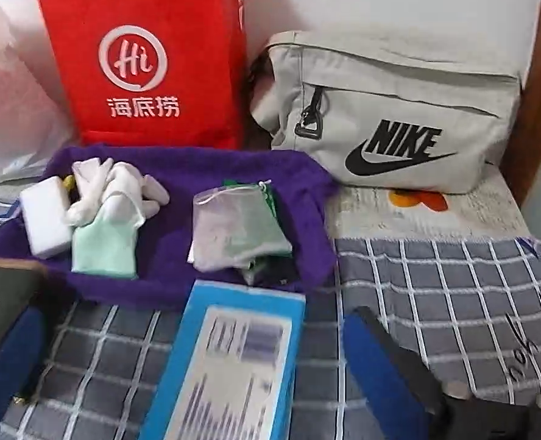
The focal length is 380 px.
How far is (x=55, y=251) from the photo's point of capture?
342 mm

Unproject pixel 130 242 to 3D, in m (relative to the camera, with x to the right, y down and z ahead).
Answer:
(-0.138, 0.023, 0.353)

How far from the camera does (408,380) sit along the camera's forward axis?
0.083 m

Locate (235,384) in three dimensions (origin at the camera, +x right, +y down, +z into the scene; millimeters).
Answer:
(-19, 108, 230)

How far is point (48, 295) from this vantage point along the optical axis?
0.289 meters

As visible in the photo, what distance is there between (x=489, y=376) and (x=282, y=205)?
0.936ft

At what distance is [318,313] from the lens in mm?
340

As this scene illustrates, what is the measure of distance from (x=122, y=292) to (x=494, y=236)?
42.9 cm

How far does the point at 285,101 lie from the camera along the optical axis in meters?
0.438

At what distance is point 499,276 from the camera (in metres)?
0.370

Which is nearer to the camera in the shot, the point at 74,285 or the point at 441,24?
the point at 74,285

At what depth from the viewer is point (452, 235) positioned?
0.415 m

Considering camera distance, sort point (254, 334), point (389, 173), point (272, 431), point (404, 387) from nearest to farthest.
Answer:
point (404, 387) < point (272, 431) < point (254, 334) < point (389, 173)

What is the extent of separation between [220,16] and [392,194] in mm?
296

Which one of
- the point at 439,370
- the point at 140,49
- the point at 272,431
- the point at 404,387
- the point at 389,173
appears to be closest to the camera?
the point at 404,387

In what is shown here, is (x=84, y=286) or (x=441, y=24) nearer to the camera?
(x=84, y=286)

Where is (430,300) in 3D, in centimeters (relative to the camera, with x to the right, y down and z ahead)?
(16.5, 8.0, 35.2)

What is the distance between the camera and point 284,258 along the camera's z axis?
1.145 ft

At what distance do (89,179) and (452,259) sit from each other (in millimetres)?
411

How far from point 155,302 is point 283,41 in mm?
310

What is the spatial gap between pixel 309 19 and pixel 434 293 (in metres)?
0.379

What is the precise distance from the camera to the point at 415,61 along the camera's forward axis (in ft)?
1.277

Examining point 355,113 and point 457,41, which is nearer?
point 355,113
